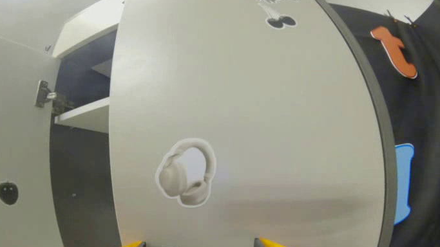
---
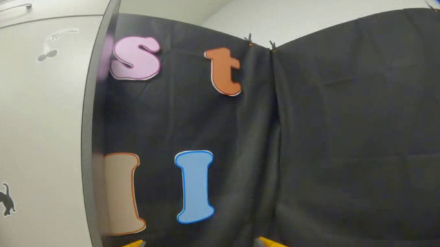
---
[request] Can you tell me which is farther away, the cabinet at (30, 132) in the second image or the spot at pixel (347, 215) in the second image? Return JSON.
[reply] {"value": "spot at pixel (347, 215) in the second image"}
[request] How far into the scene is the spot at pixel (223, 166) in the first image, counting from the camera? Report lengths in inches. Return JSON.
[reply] {"value_in": 6.2}
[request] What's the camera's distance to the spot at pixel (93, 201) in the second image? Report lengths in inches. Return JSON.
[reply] {"value_in": 9.3}
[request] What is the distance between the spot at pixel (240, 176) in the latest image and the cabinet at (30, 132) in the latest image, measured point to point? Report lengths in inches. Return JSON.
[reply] {"value_in": 30.0}
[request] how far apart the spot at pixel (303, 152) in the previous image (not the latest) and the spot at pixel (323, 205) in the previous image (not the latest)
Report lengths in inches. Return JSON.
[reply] {"value_in": 2.1}
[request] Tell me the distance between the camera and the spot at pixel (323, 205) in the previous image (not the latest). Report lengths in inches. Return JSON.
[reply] {"value_in": 5.6}
